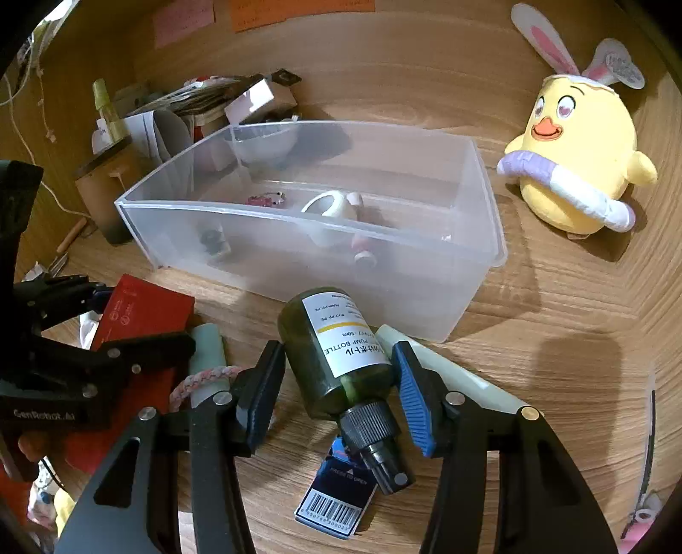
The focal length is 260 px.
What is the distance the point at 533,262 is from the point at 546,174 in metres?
0.078

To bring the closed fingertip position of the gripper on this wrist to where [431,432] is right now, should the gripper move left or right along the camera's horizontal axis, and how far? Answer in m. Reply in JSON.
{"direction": "right", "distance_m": 0.026}

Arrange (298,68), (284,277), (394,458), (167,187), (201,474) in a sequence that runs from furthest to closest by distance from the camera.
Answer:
(298,68) → (167,187) → (284,277) → (394,458) → (201,474)

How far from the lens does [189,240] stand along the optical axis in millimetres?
157

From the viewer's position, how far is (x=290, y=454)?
109mm

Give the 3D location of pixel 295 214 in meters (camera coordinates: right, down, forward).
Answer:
(-0.017, -0.030, 0.109)

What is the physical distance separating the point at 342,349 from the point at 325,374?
1.1 centimetres

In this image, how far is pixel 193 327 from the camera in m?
0.164

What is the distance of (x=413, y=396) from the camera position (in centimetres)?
8.5

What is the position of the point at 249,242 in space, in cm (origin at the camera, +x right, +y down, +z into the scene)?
(-4.5, -2.2, 13.4)

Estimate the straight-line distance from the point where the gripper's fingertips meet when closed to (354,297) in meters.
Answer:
0.033

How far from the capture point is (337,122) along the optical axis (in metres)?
0.211

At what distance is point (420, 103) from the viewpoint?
273 millimetres

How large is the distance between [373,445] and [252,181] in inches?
11.87

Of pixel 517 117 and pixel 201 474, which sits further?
pixel 517 117

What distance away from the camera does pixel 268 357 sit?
0.098 metres

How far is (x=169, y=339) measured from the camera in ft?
0.375

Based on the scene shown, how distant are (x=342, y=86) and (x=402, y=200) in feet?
0.640

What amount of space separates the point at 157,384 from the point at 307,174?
0.240 meters

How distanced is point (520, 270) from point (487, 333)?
76 millimetres

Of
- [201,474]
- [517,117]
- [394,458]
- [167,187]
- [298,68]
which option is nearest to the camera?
[201,474]

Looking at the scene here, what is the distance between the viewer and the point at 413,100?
273mm

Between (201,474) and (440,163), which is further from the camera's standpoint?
(440,163)

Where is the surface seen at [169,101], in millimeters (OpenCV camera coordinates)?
(-201, -220, 214)

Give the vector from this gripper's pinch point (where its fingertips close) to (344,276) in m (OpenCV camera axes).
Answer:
(0.003, -0.040, 0.000)

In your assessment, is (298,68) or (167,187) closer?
(167,187)

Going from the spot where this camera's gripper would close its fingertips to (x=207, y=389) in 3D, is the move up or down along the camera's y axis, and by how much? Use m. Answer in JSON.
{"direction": "down", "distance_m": 0.019}
